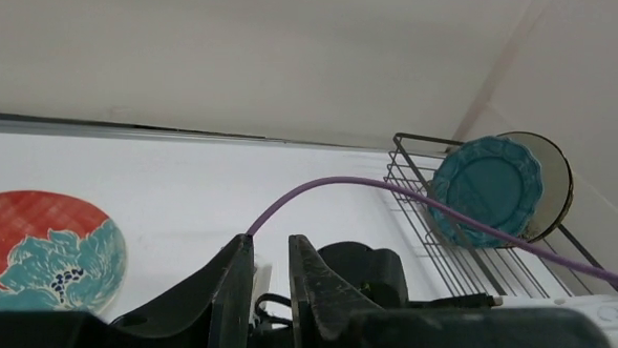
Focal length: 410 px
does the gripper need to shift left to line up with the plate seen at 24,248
Yes.
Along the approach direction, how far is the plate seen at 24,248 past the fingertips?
0.166 meters.
